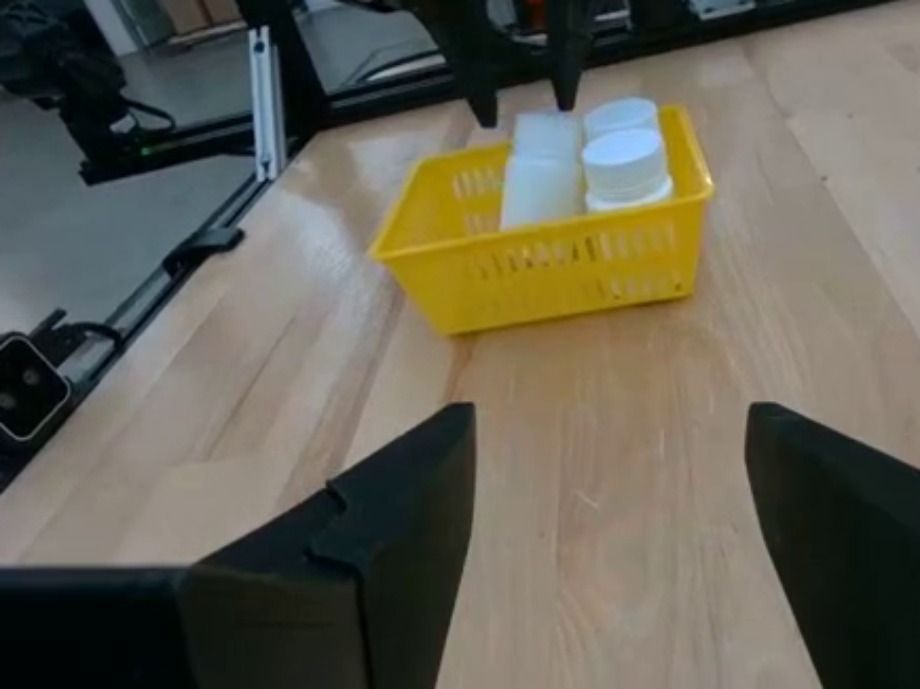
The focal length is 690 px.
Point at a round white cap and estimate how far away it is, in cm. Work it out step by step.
Position in the image: (627, 115)
Opposite edges: (584, 123), (657, 111)
Size in pixels = √((657 - 584)² + (123 - 111)²) = 74 px
Actual size ≈ 3.6 cm
Depth = focal length · actual size / size in pixels = 690 · 3.6 / 74 = 33.6 cm
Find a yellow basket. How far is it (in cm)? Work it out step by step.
Position in the image: (485, 277)
Opposite edges: (386, 263), (710, 194)
Size in pixels = √((710 - 386)² + (263 - 194)²) = 331 px
Actual size ≈ 14.4 cm
Depth = focal length · actual size / size in pixels = 690 · 14.4 / 331 = 30.0 cm
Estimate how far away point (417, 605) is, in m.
0.075
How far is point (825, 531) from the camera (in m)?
0.081
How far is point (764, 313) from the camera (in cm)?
30.2
